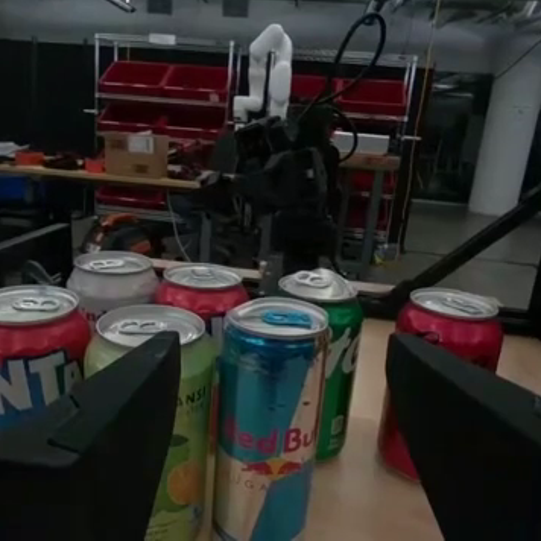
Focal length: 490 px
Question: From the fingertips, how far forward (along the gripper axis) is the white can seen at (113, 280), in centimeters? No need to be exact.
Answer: 21 centimeters

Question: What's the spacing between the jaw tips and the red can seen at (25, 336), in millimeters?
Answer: 180 millimeters

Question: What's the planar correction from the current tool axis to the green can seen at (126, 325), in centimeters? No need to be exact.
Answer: left 7 centimeters, then down 6 centimeters

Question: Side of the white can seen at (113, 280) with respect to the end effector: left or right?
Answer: left

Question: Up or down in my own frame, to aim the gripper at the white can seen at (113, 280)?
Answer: down

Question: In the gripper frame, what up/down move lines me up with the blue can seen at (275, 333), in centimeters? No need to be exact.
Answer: down 5 centimeters

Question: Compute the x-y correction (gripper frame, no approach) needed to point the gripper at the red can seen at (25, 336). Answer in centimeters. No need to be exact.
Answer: left 12 centimeters, then down 6 centimeters

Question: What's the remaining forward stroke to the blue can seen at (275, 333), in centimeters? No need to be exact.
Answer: 11 centimeters

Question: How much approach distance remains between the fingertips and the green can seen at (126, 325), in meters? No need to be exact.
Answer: 0.13 meters

